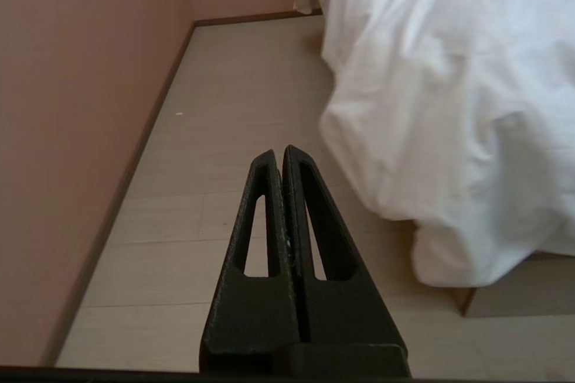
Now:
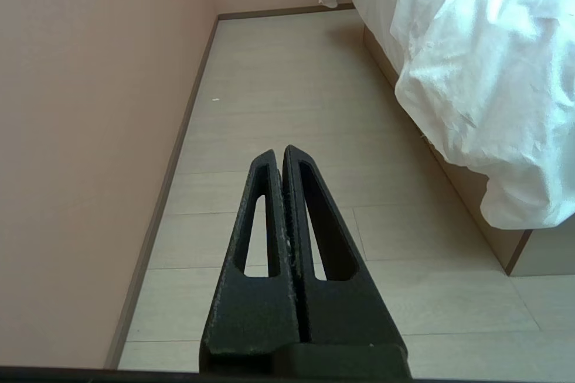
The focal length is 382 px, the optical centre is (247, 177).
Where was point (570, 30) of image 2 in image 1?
[481, 72]
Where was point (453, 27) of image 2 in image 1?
[370, 58]
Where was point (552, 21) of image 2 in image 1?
[464, 59]
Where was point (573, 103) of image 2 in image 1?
[489, 156]
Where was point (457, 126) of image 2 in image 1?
[373, 172]
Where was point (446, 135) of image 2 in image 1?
[364, 181]
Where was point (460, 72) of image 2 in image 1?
[375, 112]
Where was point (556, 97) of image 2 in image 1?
[469, 150]
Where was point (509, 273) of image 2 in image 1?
[464, 313]
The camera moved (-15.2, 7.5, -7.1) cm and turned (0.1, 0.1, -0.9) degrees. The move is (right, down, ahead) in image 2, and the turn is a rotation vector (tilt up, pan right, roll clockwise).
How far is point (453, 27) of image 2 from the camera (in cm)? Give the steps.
In image 1: (370, 58)
Lens distortion: small
Without the rotation = (370, 58) rotated by (-0.1, -0.1, 0.9) degrees = (371, 61)
Shift in x = 371 - 453 = -82 px
Pixels from centre = 371 - 247 = 124 px
Depth = (focal length × move right - pixels from centre × move ahead) / shift = (382 × (-15.2) - 124 × (-7.1)) / (-82) = (-5806.4 - (-880.4)) / (-82) = -4926 / (-82) = 60.1 cm
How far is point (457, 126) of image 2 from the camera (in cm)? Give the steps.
In image 1: (373, 172)
Lens distortion: small
Without the rotation = (373, 172) rotated by (-0.1, -0.1, 0.9) degrees = (372, 175)
Shift in x = 372 - 457 = -85 px
Pixels from centre = 372 - 247 = 125 px
Depth = (focal length × move right - pixels from centre × move ahead) / shift = (382 × (-15.2) - 125 × (-7.1)) / (-85) = (-5806.4 - (-887.5)) / (-85) = -4918.9 / (-85) = 57.9 cm
